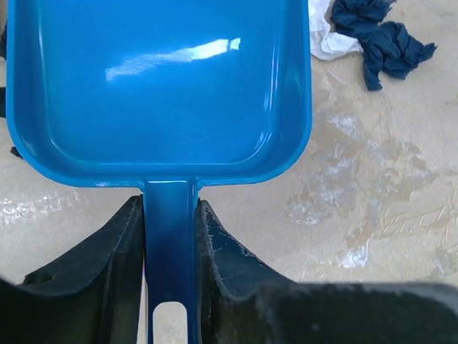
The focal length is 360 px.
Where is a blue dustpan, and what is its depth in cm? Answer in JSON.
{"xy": [160, 85], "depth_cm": 15.4}
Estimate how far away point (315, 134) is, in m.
0.280
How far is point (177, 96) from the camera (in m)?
0.155
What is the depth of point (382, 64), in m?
0.283
